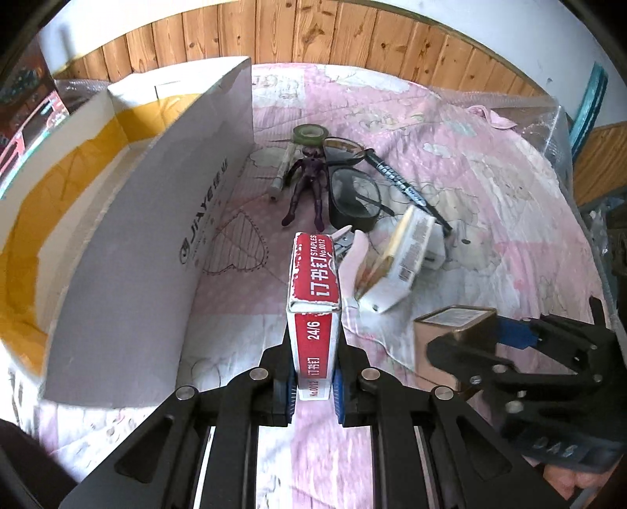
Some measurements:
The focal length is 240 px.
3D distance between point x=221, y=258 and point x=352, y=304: 11.7 centimeters.
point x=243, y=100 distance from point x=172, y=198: 15.5 centimeters.
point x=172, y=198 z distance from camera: 11.9 centimeters.
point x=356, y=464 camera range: 12.8 centimeters.
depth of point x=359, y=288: 18.5 centimeters.
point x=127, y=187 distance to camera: 7.7 centimeters.
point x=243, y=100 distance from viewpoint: 20.0 centimeters.
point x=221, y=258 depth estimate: 19.8 centimeters.
